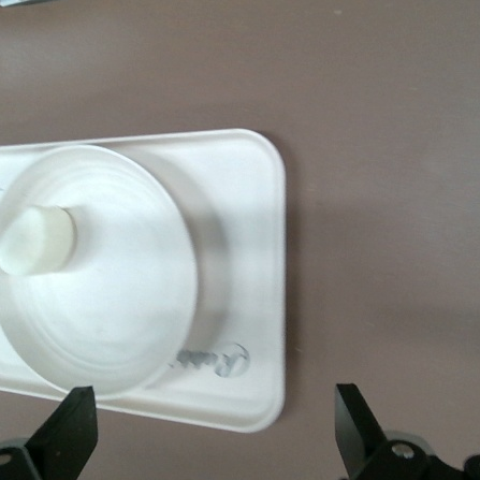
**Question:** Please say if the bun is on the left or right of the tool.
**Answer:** Left.

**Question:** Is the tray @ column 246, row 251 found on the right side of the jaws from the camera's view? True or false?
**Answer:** True.

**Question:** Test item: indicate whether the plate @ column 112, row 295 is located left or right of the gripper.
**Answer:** Left.

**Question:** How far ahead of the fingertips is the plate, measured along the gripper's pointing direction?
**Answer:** 18 cm.

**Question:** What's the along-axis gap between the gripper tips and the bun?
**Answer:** 17 cm.

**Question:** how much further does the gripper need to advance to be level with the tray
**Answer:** 15 cm.

